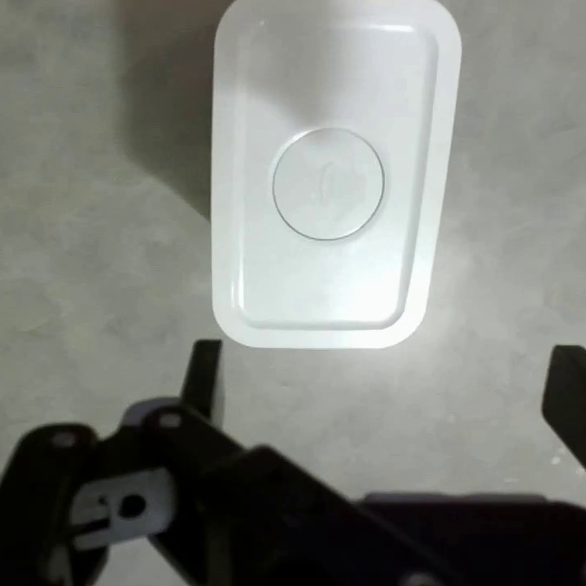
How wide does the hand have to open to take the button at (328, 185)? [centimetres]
The span of the button at (328, 185) from edge to edge is 5.0 cm.
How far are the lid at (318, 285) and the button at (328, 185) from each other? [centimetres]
The direct distance between the lid at (318, 285) and the button at (328, 185) works out to 4.7 cm.
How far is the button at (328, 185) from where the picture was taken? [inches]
Measured from the camera, the button at (328, 185) is 10.7 in away.
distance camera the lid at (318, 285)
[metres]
The camera sees the lid at (318, 285) at a depth of 0.284 m.
